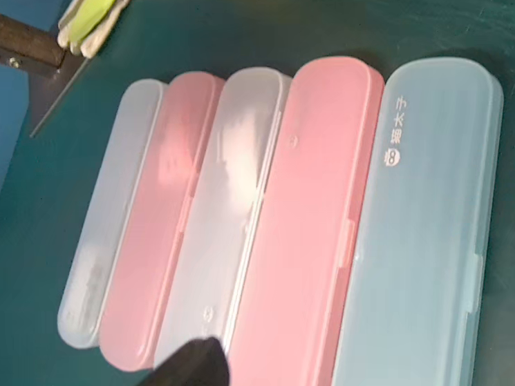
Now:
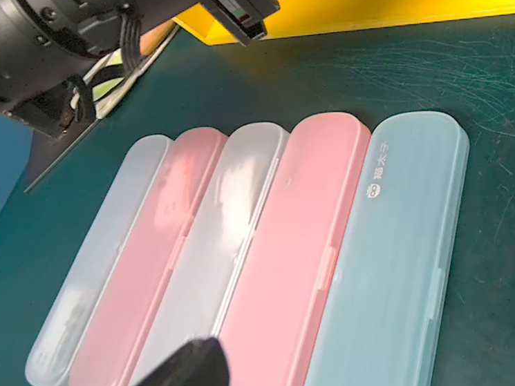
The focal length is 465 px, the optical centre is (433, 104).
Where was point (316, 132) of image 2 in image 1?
[320, 82]
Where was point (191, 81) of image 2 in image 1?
[178, 15]
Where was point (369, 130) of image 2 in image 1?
[382, 79]
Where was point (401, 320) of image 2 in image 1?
[435, 312]
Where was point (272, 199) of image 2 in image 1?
[279, 161]
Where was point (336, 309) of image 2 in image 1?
[360, 292]
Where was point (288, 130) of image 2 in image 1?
[289, 76]
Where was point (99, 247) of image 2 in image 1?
[108, 204]
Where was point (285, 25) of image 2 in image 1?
out of view
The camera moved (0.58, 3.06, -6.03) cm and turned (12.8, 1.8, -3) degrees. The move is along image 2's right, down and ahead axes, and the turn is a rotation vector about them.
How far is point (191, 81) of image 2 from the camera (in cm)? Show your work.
Same point in image 1: (178, 15)
Lens distortion: small, but non-square pixels can throw off triangulation
Depth by eye ~ 54.2 cm
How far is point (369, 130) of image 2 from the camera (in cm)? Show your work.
Same point in image 1: (382, 79)
Lens distortion: small
Without the rotation = (382, 79) rotated by (-12.8, -1.8, 3) degrees = (365, 181)
Shift in y = 181 - 130 = 51 px
Pixels from centre = 181 - 104 = 77 px
Depth = (focal length * move down - pixels from centre * move ahead) / shift = (465 * 3.06 - 77 * (-6.03)) / 51 = (1422.9 - (-464.31)) / 51 = 1887.21 / 51 = 37.0 cm
